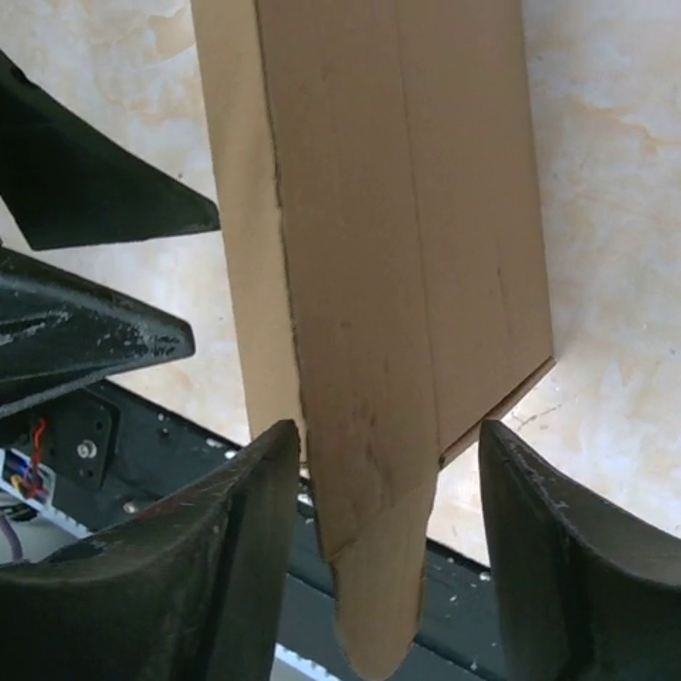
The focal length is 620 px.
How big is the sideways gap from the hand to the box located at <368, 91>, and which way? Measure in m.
0.006 metres to the left
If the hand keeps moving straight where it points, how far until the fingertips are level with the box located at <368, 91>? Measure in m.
0.079 metres
